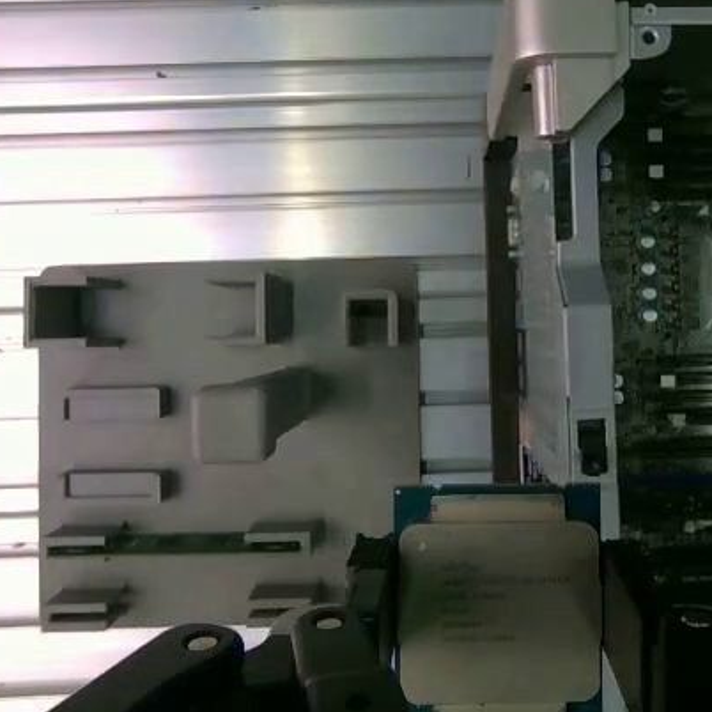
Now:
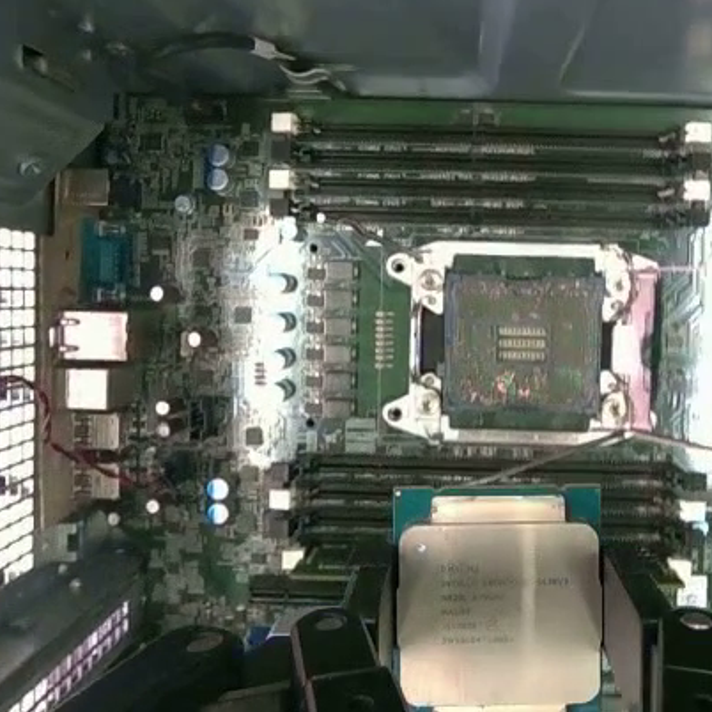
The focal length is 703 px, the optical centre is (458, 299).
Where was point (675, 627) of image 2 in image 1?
on the gripper
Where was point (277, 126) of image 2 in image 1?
[651, 138]
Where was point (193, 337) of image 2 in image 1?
hidden
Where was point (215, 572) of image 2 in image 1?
hidden
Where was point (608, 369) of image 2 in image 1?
out of view
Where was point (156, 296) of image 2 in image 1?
hidden
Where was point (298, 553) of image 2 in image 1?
[682, 415]
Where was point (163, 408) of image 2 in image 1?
hidden
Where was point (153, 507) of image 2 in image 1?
hidden
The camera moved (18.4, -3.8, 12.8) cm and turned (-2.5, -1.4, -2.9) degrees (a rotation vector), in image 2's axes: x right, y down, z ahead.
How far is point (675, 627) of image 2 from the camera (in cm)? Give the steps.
Match in image 1: it moves with the camera, so can't triangulate
Depth by eye ≈ 10.8 cm
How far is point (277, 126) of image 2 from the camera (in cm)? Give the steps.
Match in image 1: (651, 138)
Lens distortion: small
With the camera's turn undone = (651, 138) rotated by (2.5, 1.4, 2.9) degrees = (681, 115)
Parallax in x = 681 - 277 = 404 px
Pixels from centre = 681 - 458 = 223 px
Depth = (focal length × move right - pixels from centre × move ahead) / parallax = (703 × 18.4 - 223 × 12.8) / 404 = (12935.2 - 2854.4) / 404 = 10080.8 / 404 = 25.0 cm
